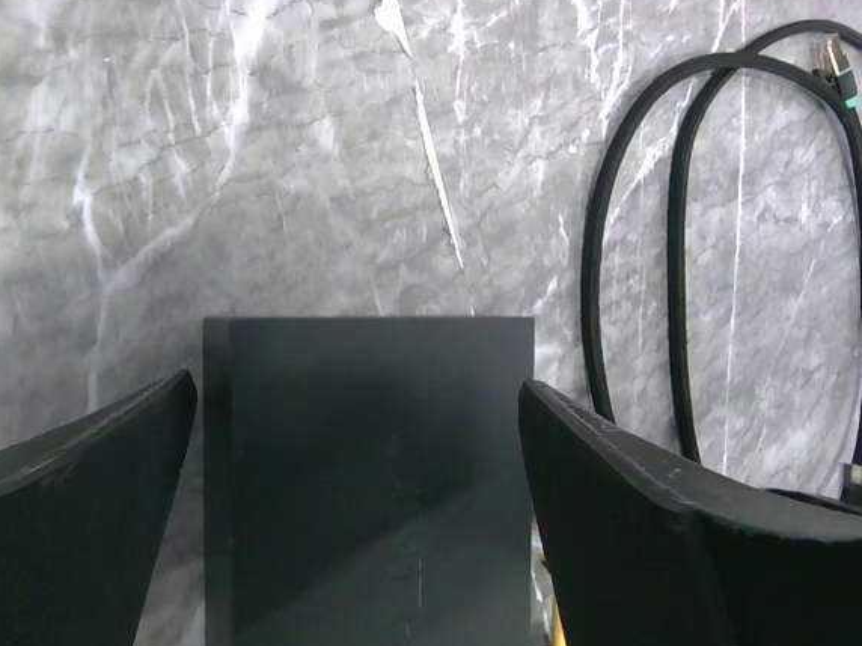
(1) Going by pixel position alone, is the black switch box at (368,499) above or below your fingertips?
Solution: Below.
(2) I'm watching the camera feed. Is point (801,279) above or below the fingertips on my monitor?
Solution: Above.
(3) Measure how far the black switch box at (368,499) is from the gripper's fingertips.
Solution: 1.2 inches.
